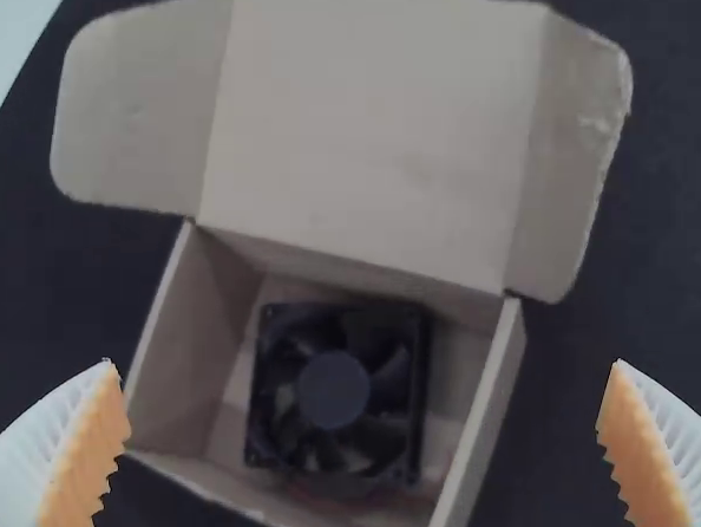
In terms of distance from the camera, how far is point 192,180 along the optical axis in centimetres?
32.1

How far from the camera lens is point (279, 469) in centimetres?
34.6

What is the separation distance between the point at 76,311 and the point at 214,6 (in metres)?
0.271

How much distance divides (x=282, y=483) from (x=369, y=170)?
7.55 inches

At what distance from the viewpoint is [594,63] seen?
0.645 feet

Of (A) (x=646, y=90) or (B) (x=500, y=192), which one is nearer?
(B) (x=500, y=192)

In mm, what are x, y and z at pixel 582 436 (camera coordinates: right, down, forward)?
(126, 93, 323)

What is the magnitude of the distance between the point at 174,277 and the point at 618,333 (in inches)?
9.56

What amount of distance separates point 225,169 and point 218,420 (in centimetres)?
16.2

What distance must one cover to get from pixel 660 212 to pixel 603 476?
159mm

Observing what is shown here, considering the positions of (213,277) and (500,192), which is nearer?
(500,192)

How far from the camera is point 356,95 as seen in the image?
11.42 inches

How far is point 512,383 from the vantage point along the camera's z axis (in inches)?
13.20

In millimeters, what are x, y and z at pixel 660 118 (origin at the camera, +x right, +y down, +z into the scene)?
(200, -95, 367)

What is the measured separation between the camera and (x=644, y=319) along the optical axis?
33.3 centimetres

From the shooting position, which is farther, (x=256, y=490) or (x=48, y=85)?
(x=48, y=85)

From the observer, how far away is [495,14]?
260 millimetres

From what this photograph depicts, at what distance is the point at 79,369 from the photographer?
17.35 inches

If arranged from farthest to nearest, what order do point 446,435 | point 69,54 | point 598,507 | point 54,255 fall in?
point 54,255 → point 446,435 → point 598,507 → point 69,54

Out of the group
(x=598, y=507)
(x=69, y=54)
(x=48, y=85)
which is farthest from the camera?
(x=48, y=85)

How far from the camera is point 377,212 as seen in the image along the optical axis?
0.291 metres

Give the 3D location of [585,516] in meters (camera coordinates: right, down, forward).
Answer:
(0.127, 0.136, 0.306)

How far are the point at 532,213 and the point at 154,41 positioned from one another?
0.194 m
